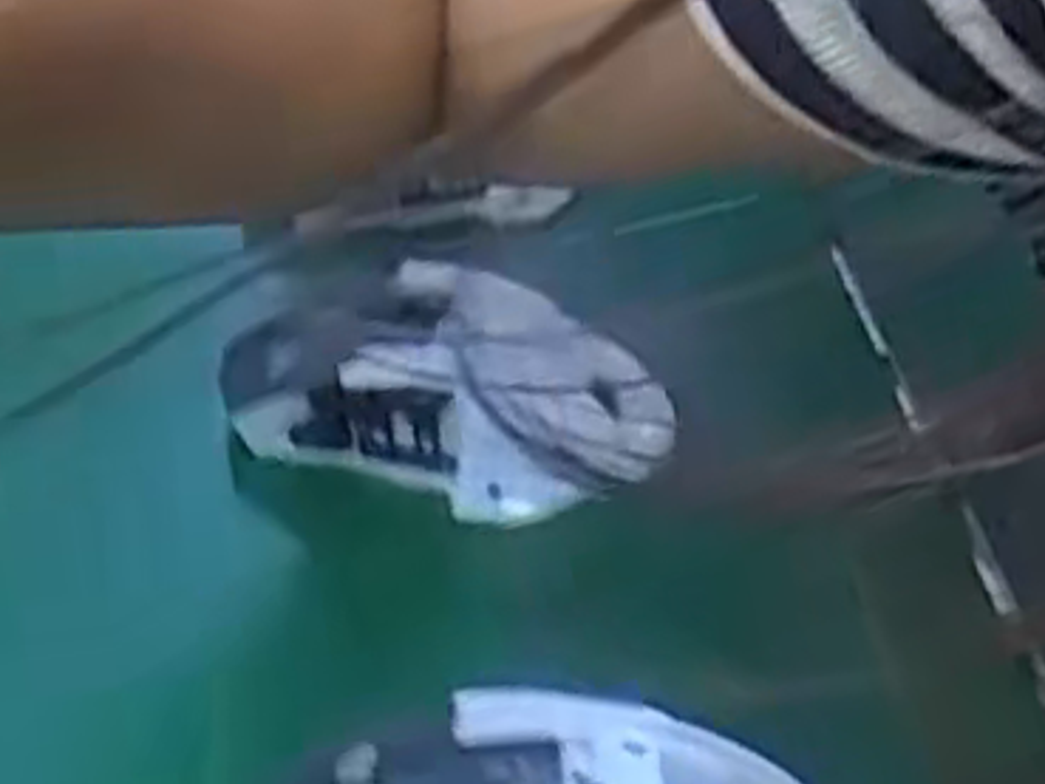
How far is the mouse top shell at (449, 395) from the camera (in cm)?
43.7
